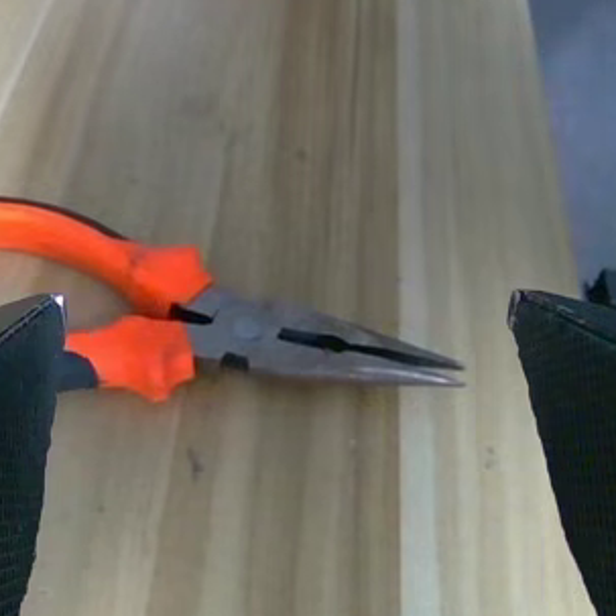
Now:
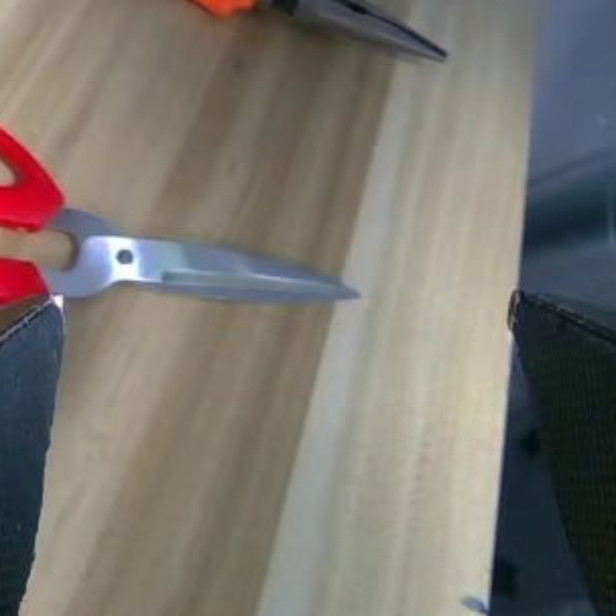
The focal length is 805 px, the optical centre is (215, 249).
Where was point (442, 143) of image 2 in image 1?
[482, 502]
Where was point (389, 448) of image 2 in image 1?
out of view
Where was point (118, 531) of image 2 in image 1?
out of view
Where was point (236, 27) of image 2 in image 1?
[176, 412]
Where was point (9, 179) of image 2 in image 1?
out of view
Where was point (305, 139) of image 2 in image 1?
[297, 574]
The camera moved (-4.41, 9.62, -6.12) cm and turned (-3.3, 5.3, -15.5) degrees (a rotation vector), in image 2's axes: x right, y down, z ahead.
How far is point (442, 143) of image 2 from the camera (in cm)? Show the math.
Match in image 1: (482, 502)
Lens distortion: small
With the camera's turn undone = (482, 502) rotated by (3.3, -5.3, 15.5) degrees = (331, 497)
Parallax in y = 497 − 143 = 354 px
Pixels from centre = 497 − 249 = 248 px
Depth = (focal length × move down − pixels from centre × move ahead) / parallax = (805 × 9.62 − 248 × (-6.12)) / 354 = (7744.1 − (-1517.76)) / 354 = 9261.86 / 354 = 26.2 cm
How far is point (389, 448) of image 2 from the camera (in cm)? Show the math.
Match in image 1: out of view, so can't triangulate
Depth by eye ≈ 19.4 cm
